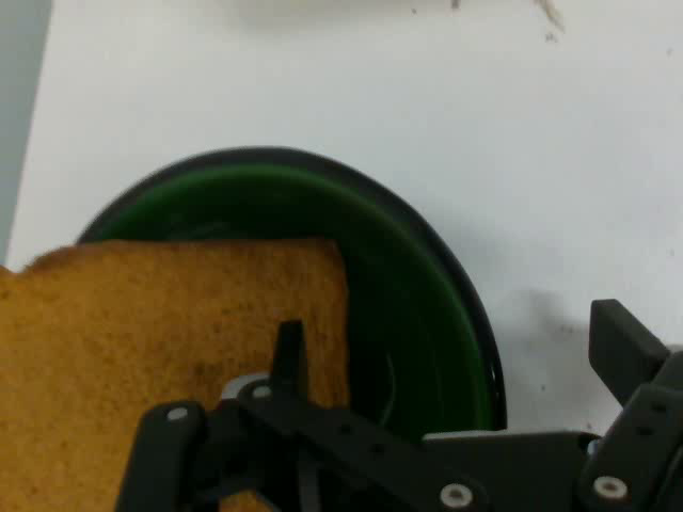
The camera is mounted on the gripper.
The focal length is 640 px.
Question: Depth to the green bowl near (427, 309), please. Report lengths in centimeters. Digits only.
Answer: 20.0

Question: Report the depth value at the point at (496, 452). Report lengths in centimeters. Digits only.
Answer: 11.1

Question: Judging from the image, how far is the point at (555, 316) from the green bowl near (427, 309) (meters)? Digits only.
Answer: 0.051

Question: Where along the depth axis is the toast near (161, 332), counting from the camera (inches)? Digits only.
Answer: 7.7

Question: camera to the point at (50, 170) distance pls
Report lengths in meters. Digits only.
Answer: 0.279

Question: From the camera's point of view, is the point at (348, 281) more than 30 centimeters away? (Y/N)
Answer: N

